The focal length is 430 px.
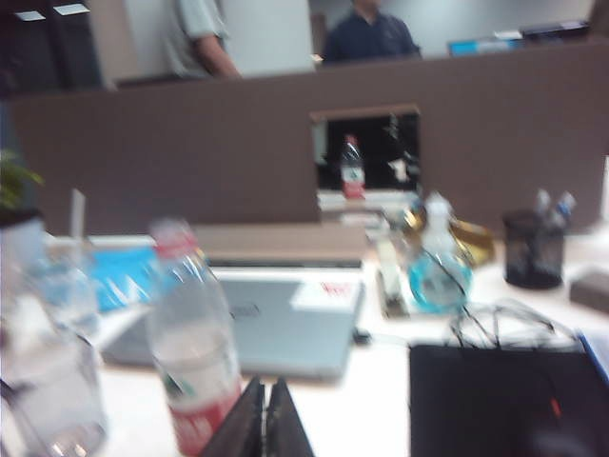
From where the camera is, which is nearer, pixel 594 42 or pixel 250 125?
pixel 594 42

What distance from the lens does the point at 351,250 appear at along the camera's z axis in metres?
0.847

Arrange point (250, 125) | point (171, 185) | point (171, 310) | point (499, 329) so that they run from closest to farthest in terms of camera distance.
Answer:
point (171, 310) → point (499, 329) → point (250, 125) → point (171, 185)

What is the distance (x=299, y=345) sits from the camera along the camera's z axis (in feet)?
1.729

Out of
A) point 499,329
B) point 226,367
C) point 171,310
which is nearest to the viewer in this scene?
point 171,310

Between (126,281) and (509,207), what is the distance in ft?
2.305

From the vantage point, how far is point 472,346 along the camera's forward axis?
52.3cm

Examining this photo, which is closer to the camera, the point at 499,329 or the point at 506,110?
the point at 499,329

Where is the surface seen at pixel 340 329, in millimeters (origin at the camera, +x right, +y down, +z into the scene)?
(38, 131, 551)

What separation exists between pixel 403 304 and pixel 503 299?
149 mm

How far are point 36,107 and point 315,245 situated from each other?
0.695 meters

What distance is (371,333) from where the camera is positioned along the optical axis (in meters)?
0.555

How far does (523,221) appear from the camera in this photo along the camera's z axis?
0.651m

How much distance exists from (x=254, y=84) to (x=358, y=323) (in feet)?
1.629

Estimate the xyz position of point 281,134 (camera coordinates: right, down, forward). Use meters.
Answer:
(-0.056, -0.181, 0.848)

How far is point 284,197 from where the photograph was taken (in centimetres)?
88.8

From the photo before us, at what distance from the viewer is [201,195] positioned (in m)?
0.936

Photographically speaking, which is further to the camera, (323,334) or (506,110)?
(506,110)

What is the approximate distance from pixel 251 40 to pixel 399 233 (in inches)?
51.24

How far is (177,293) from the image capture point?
32.7 centimetres

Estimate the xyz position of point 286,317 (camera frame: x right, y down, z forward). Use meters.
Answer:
(-0.032, 0.124, 0.592)

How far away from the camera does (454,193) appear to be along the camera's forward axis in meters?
0.811

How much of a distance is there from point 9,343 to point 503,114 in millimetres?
850
